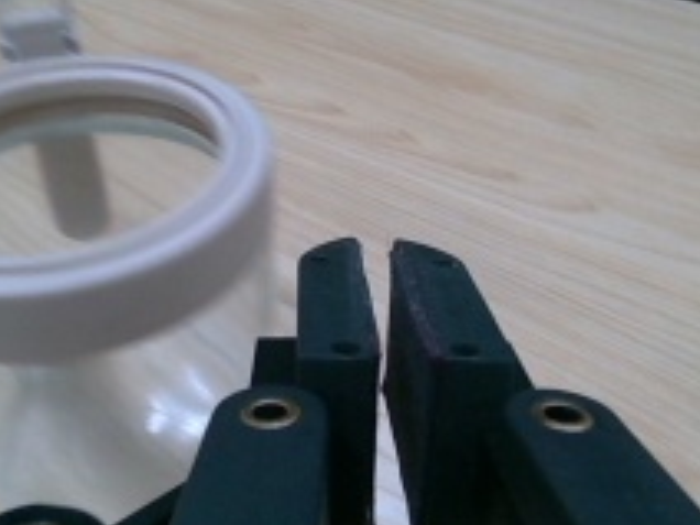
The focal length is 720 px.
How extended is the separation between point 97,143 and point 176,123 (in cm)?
2.6

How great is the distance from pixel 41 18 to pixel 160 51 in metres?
0.216

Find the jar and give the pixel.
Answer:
(54,236)

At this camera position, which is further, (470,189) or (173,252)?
(470,189)

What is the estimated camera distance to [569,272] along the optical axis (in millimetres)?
252

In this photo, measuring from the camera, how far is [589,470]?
0.063 metres

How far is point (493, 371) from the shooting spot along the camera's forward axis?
7.8cm

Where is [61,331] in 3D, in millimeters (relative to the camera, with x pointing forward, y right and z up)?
(111, -46, -11)

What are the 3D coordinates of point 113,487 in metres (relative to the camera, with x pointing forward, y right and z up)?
(0.183, -0.062, -0.058)

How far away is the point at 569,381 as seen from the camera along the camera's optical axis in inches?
8.50

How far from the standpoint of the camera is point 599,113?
0.336 meters

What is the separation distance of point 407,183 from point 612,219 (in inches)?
3.10

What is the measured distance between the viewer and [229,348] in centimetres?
21.9

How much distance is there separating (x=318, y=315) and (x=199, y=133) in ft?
0.259

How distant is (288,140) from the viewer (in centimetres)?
30.9

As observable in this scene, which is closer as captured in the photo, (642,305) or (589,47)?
(642,305)

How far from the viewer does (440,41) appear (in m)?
0.386

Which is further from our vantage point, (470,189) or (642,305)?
(470,189)
